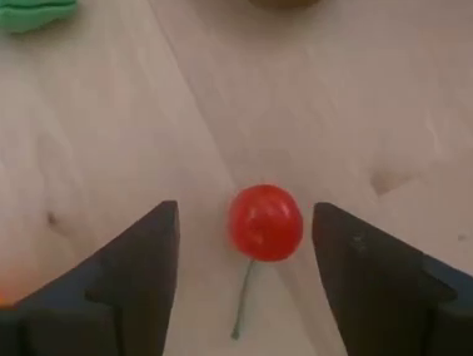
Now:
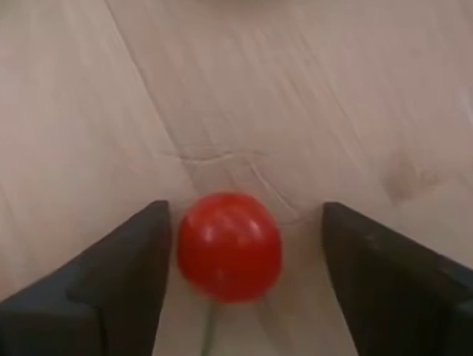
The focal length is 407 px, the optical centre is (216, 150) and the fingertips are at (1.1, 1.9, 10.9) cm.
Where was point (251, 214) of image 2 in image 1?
[281, 199]
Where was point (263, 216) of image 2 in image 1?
[289, 200]
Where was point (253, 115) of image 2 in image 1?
[277, 130]
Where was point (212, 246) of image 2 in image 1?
[255, 220]
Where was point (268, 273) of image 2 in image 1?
[292, 242]
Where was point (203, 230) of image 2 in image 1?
[248, 209]
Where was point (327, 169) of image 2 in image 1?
[330, 169]
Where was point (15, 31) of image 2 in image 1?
[98, 61]
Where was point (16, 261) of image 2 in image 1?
[102, 236]
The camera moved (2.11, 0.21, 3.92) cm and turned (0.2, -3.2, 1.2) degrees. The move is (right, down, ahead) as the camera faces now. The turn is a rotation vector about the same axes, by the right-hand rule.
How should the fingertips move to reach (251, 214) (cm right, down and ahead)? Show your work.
Same point in image 1: (281, 199)
Lens distortion: small
Corrected for the turn = (281, 199) rotated by (-0.2, 3.2, -1.2) degrees = (306, 199)
Shift in x = 306 - 251 = 55 px
Pixels from centre = 306 - 216 = 90 px
Depth = (focal length * move right - pixels from centre * move ahead) / shift = (407 * 2.11 - 90 * 3.92) / 55 = (858.77 - 352.8) / 55 = 505.97 / 55 = 9.2 cm
Right of the camera = (x - centre x) * depth / focal length = (251 - 216) * 9.2 / 407 = 0.8 cm
Down from the camera = (y - centre y) * depth / focal length = (214 - 150) * 9.2 / 407 = 1.4 cm
Offset = (right, down, depth) - fingertips = (0.8, 1.4, 9.2) - (1.1, 1.9, 10.9) = (-0.3, -0.5, -1.7) cm
Between the fingers? yes
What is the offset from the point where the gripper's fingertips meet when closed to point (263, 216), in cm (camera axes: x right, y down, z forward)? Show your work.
Same point in image 1: (289, 200)
Lens distortion: small
Corrected for the turn = (289, 200) rotated by (-0.2, 3.2, -1.2) degrees = (314, 200)
Shift in x = 314 - 263 = 51 px
Pixels from centre = 314 - 216 = 98 px
Depth = (focal length * move right - pixels from centre * move ahead) / shift = (407 * 2.11 - 98 * 3.92) / 51 = (858.77 - 384.16) / 51 = 474.61 / 51 = 9.3 cm
Right of the camera = (x - centre x) * depth / focal length = (263 - 216) * 9.3 / 407 = 1.1 cm
Down from the camera = (y - centre y) * depth / focal length = (216 - 150) * 9.3 / 407 = 1.5 cm
Offset = (right, down, depth) - fingertips = (1.1, 1.5, 9.3) - (1.1, 1.9, 10.9) = (0.0, -0.4, -1.6) cm
Between the fingers? yes
